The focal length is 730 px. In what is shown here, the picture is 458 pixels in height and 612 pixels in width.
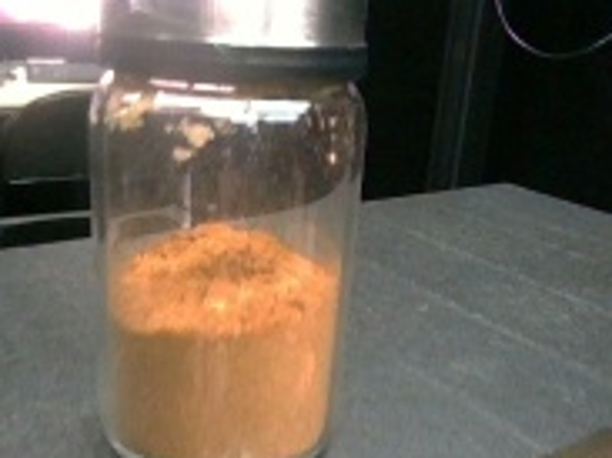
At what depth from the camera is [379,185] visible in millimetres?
1665

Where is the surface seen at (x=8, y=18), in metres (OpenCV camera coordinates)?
(-0.682, -0.480, 1.646)

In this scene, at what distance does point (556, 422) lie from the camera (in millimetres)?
247

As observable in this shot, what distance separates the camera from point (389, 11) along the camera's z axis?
161.4cm

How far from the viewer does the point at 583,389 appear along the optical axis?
0.270m

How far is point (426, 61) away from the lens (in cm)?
151.6

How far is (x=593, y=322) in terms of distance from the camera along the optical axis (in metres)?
0.331

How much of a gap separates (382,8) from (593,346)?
56.38 inches

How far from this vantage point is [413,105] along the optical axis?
1.552 metres

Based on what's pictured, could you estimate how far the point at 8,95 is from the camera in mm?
1378

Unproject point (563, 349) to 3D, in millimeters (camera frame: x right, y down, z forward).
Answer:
(105, 50, 303)

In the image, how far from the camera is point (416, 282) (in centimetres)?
36.2

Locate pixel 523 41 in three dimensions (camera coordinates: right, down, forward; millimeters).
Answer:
(390, -337, 1376)

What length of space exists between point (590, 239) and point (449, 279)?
132 mm

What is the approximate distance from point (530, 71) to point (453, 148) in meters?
0.189
